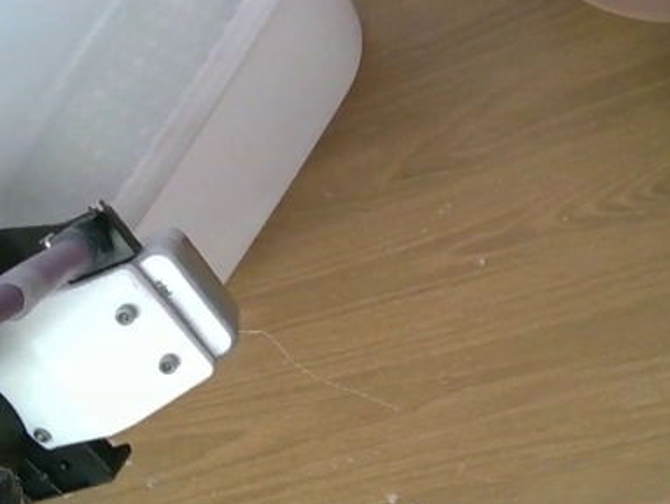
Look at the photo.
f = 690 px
I want to know how far the surface at 382,468 is from the surface at 532,419. Answer: around 87mm
What's the depth of the surface at 317,475 in this frame? Answer: around 388mm
the depth at the surface at 614,475? Answer: around 331mm
How much deeper does the surface at 21,158 sit in the image than the surface at 492,457? Answer: around 156mm
How far away does the surface at 382,468 sit from the point where this was shot? Answer: around 375mm
Can you estimate how far the surface at 614,475 is from the surface at 317,475? Answer: around 160mm
What distance is there between the surface at 628,459 and the surface at 492,457? Answer: around 67mm
